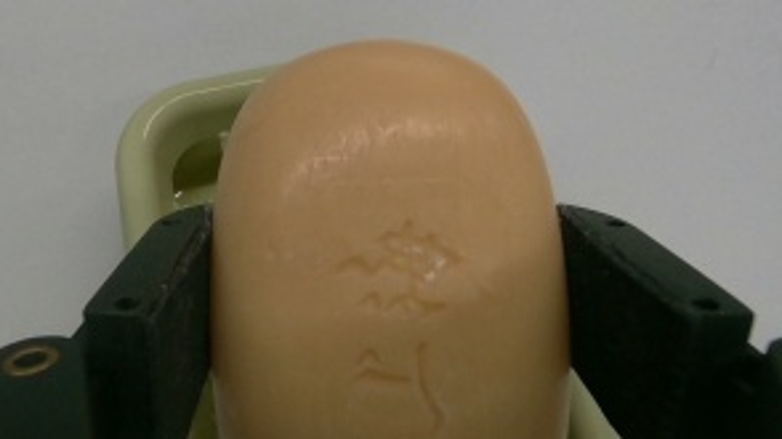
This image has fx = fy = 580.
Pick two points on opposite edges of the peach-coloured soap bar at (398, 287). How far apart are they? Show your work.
Physical size ≈ 5.2 cm
Edge pixels: (214, 287), (562, 287)
Size in pixels = 562 - 214 = 348 px
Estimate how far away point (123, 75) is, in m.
0.173
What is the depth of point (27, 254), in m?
0.151
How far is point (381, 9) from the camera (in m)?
0.187
